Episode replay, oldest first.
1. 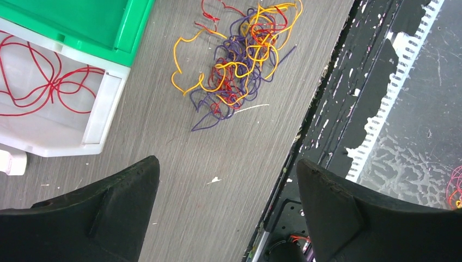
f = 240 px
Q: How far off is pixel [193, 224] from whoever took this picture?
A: 39.1 cm
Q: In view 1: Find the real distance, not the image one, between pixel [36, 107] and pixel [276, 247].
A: 41.9 cm
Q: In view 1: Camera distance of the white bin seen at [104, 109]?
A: 28.6 cm
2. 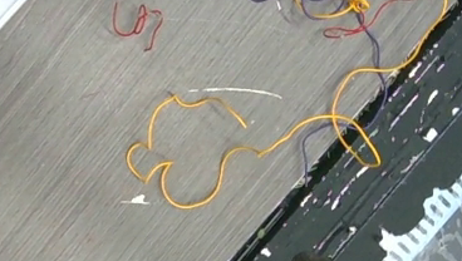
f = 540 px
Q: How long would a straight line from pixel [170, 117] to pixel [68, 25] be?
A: 10.6 cm
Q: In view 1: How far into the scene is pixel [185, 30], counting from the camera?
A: 31.3 cm
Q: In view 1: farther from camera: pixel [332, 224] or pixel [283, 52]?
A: pixel [283, 52]
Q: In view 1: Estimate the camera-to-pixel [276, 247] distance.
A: 40.6 cm
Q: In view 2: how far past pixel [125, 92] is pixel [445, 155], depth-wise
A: 9.9 cm
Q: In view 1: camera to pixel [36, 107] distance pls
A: 30.5 cm
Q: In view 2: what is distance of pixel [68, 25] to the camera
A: 40.4 cm
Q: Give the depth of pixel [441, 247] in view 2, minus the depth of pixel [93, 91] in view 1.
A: 22.7 cm
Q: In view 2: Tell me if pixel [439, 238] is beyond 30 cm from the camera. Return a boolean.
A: true
